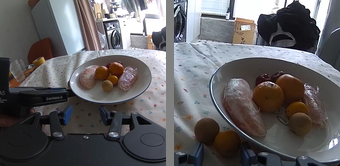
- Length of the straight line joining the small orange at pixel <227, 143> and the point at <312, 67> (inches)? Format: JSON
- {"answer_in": 12.8}
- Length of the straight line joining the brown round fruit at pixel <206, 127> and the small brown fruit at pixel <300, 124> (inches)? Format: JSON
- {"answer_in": 4.1}
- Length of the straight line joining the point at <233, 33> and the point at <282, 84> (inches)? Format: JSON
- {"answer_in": 98.8}
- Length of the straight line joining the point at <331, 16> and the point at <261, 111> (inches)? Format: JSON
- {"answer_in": 48.3}
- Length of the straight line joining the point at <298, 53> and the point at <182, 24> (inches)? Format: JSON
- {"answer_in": 65.8}
